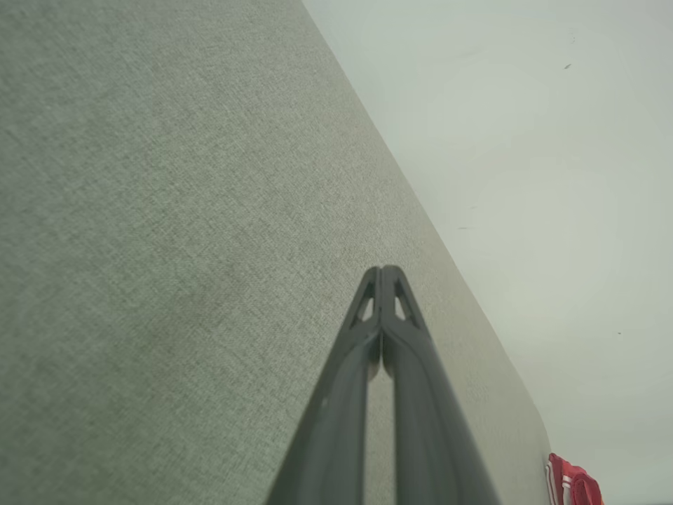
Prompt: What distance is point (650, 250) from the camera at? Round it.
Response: Roughly 0.53 metres.

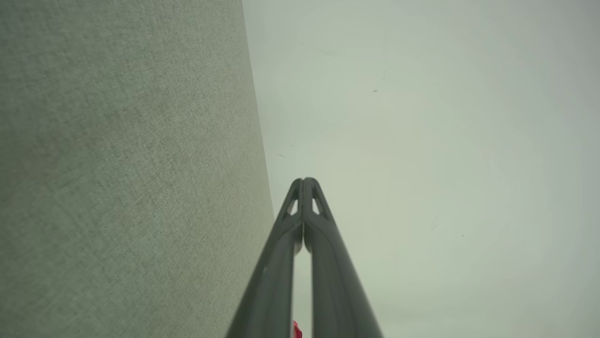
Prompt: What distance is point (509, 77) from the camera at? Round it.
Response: Roughly 0.41 metres.

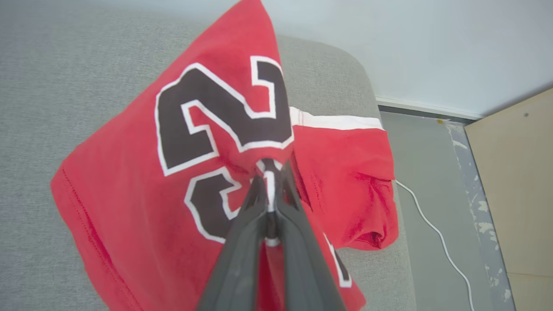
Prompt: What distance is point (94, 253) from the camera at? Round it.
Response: Roughly 0.18 metres.

